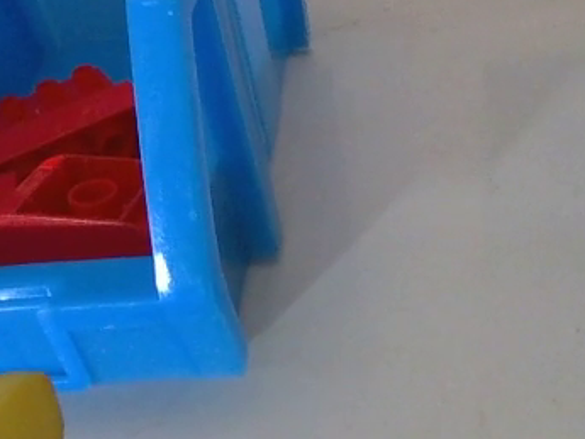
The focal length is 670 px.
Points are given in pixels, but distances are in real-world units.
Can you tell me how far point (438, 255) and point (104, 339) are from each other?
10.8 cm

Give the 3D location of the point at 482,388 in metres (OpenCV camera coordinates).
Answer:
(0.053, 0.047, 0.183)

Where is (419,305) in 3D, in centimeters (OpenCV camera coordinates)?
(4.0, 2.7, 20.7)

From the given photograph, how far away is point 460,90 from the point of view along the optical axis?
28.3 cm

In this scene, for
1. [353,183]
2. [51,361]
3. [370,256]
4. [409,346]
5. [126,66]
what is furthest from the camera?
[126,66]

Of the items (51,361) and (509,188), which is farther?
(509,188)

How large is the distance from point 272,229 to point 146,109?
0.288ft

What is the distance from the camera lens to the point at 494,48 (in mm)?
303

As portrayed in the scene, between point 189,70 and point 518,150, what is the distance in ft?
0.500

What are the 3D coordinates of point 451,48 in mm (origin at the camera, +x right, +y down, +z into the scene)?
(77, -82, 310)

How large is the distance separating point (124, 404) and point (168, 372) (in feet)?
0.118

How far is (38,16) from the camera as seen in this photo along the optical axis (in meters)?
0.348

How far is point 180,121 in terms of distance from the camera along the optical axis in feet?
0.471

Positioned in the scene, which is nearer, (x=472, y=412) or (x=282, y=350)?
(x=472, y=412)

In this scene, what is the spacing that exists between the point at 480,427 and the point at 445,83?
16.4cm

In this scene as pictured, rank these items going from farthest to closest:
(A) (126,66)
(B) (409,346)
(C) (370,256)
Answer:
1. (A) (126,66)
2. (C) (370,256)
3. (B) (409,346)

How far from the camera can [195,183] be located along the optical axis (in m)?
0.148

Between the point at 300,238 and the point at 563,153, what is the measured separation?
0.105 meters

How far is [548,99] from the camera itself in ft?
0.882

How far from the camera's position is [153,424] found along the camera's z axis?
7.73 inches

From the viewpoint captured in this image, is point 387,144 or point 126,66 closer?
point 387,144

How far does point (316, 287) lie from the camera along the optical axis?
0.221 metres

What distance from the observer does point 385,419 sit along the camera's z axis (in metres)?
0.183
